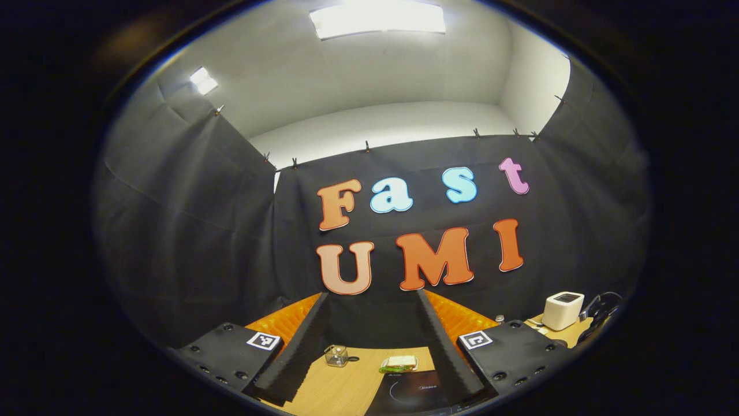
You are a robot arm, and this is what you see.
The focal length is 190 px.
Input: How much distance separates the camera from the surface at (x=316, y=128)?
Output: 94 inches.
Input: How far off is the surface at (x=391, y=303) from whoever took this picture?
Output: 31 inches.
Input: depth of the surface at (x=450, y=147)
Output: 40 inches.
